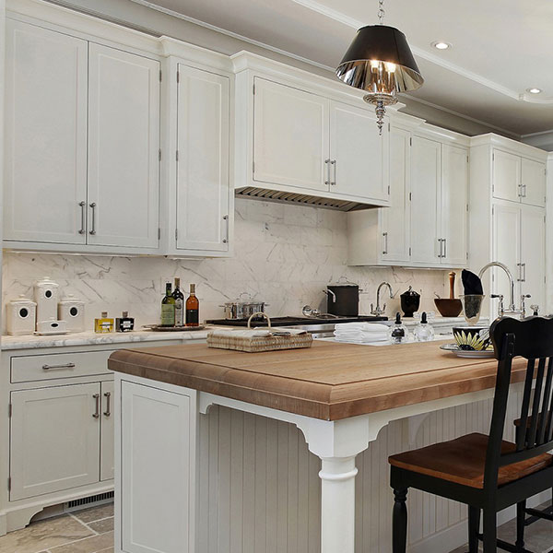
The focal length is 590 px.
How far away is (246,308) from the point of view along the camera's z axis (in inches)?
164

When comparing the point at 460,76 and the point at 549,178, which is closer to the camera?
the point at 460,76

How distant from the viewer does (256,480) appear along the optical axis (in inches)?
76.0

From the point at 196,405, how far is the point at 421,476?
740 mm

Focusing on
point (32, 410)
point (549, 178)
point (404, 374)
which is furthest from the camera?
point (549, 178)

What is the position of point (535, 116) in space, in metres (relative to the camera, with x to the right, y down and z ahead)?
(2.69, -1.67, 6.19)

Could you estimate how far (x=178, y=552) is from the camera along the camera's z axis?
6.07ft

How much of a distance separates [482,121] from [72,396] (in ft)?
17.1

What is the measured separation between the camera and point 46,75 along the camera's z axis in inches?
123

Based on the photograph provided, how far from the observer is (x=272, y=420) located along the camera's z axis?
1.96 m

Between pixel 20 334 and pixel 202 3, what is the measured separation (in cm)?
227

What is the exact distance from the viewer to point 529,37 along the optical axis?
14.0ft

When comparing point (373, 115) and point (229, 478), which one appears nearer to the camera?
point (229, 478)

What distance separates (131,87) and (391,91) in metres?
1.66

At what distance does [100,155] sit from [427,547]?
2565mm

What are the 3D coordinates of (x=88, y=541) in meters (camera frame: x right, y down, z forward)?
(-0.85, 1.20, 2.69)

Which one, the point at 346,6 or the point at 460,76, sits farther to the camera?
the point at 460,76

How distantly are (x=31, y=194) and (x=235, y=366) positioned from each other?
1.88 m

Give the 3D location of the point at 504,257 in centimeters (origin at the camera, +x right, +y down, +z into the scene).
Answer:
(224, -19, 584)

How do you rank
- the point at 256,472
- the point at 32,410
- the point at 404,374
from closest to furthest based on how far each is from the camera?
the point at 404,374, the point at 256,472, the point at 32,410

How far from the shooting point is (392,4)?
3.78 metres

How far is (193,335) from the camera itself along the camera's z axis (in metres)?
3.44

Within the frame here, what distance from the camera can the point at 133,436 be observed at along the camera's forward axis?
208 cm
